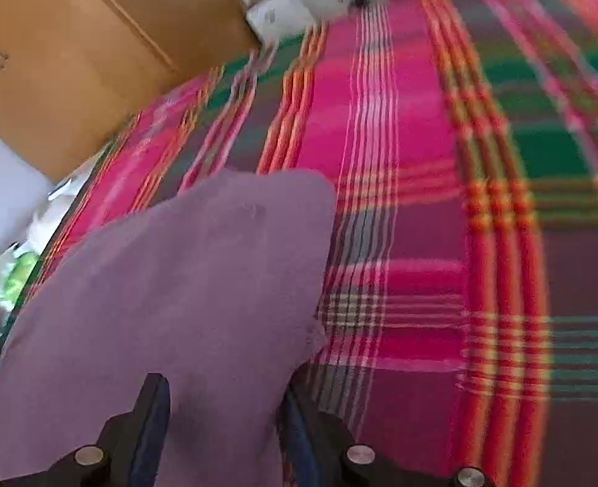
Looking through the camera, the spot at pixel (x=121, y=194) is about 0.35 metres away.
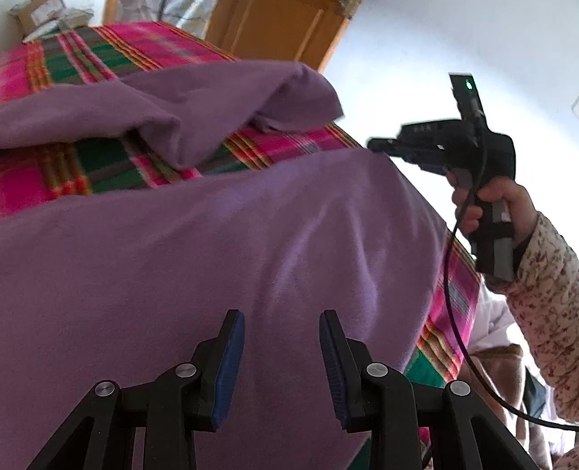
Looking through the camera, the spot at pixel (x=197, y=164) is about 0.19 metres away.
